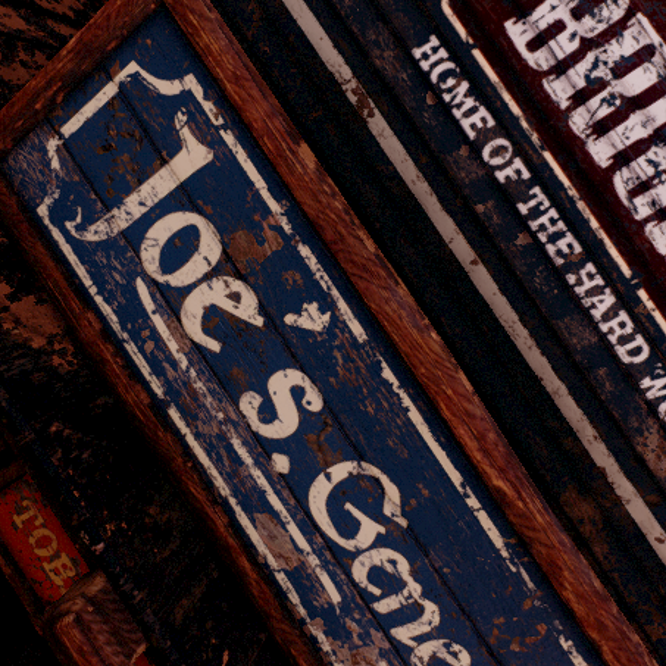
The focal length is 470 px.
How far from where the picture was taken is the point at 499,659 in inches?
55.2

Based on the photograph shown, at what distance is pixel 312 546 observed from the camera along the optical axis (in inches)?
56.0

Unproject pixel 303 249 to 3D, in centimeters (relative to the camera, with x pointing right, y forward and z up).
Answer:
(-8, 126, 23)

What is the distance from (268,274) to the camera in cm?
128

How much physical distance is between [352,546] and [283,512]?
0.71ft

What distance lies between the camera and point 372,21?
2.92 m

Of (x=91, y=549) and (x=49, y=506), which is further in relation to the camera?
(x=49, y=506)

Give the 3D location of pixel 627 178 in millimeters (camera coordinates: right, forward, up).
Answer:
(1725, 2923, 928)

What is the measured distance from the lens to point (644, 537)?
3316mm

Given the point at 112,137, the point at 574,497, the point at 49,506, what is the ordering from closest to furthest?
the point at 112,137 < the point at 49,506 < the point at 574,497

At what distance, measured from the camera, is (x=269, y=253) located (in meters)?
1.27

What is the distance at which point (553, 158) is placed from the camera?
2.94 m

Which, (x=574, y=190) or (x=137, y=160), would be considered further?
(x=574, y=190)

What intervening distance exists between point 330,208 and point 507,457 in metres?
0.78

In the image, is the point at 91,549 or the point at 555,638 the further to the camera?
the point at 555,638

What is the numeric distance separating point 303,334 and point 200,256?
368mm

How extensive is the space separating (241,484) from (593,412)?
262 centimetres

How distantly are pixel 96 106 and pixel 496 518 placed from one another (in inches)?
62.5

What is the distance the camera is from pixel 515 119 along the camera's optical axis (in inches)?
115

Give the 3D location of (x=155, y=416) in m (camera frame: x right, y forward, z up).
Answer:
(-0.54, 1.39, -0.25)

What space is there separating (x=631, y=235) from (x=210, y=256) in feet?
8.92

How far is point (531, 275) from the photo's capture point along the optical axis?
10.1ft

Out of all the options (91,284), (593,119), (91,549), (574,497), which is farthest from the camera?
(574,497)
